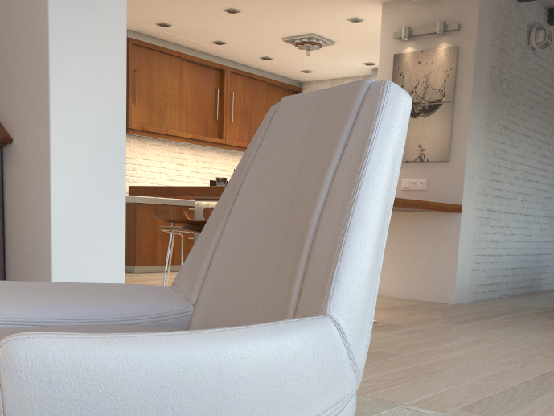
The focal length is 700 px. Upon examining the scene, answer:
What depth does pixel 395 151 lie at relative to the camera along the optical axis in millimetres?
1509

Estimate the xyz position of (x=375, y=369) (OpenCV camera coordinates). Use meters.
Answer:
(0.48, 0.78, 3.32)

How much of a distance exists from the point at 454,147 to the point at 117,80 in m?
3.80

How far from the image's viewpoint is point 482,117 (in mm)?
6788

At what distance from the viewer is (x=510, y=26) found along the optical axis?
717 cm

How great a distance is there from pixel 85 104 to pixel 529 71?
17.9ft

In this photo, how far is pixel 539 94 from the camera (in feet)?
25.9

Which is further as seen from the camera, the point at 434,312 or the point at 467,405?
the point at 434,312

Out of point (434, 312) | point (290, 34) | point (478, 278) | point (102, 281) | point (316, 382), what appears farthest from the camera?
point (290, 34)

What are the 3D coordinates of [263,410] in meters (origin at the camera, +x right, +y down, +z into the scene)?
(-0.02, 0.31, 1.06)

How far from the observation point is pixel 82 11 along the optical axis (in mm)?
3572

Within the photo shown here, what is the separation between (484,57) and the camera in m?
6.73

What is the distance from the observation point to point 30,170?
3.52m

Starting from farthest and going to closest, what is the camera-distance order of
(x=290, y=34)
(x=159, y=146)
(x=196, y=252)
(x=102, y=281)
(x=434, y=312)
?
(x=159, y=146)
(x=290, y=34)
(x=434, y=312)
(x=102, y=281)
(x=196, y=252)

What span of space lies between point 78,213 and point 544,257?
647cm

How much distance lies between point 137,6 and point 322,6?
1.91m

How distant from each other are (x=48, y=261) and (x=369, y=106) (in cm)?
234

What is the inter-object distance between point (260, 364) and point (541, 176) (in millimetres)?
7713

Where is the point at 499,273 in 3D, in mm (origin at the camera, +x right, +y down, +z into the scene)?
(2344, 678, 7356)

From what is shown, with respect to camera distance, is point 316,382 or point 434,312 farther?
point 434,312

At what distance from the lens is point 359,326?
1.36m

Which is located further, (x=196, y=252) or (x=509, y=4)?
(x=509, y=4)

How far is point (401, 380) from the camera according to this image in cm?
311
